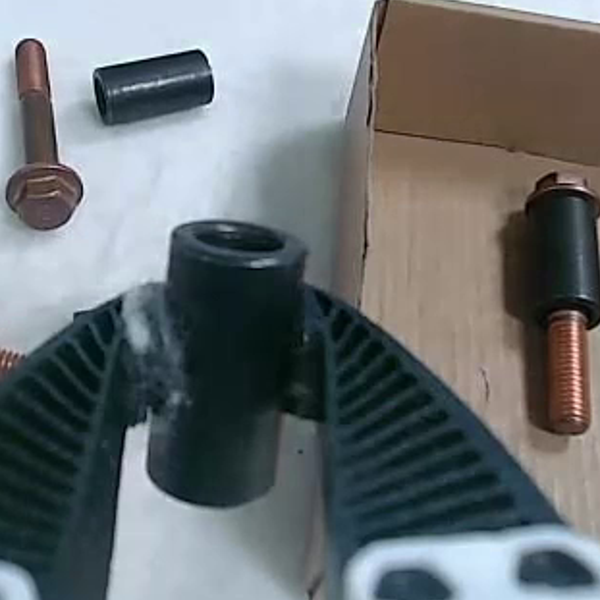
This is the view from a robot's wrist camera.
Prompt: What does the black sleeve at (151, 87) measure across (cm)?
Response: 2

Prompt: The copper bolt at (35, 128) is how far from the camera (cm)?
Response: 25

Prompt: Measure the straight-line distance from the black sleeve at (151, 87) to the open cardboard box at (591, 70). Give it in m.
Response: 0.13

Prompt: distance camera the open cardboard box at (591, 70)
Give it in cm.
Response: 25

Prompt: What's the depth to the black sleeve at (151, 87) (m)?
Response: 0.26

